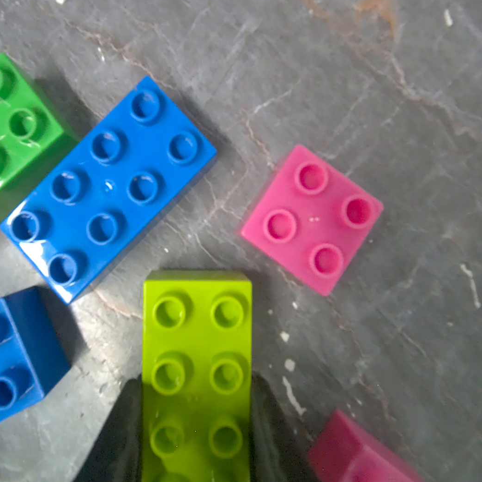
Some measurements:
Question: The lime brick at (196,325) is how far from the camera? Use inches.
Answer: About 3.5 inches.

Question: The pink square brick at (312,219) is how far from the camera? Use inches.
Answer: About 3.6 inches.

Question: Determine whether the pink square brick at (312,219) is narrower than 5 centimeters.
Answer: Yes.

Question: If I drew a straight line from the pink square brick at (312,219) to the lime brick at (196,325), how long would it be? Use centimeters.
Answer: About 4.5 centimeters.

